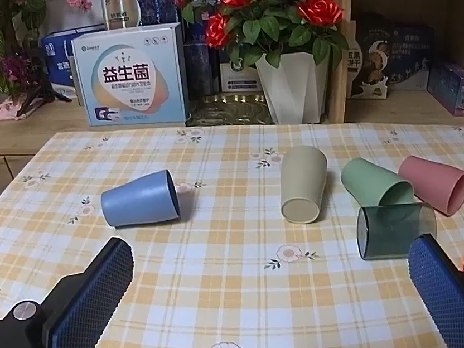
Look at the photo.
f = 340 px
Operator: Explaining to a person looking back at the camera: is the blue cup @ (148, 201) on their right or left relative to the beige cup @ (303, 170)?
Robot: right
Operator: If the teal cup @ (375, 185) and the blue cup @ (148, 201) swapped places, which one would move rightward in the picture, the blue cup @ (148, 201) or the teal cup @ (375, 185)?
Robot: the blue cup
Operator: Which half of a non-mirrored copy of this photo contains the teal cup @ (375, 185), right or left?
Robot: right
Operator: Would turning the camera to the right make the beige cup @ (303, 170) drift toward the edge of the frame?
Robot: no
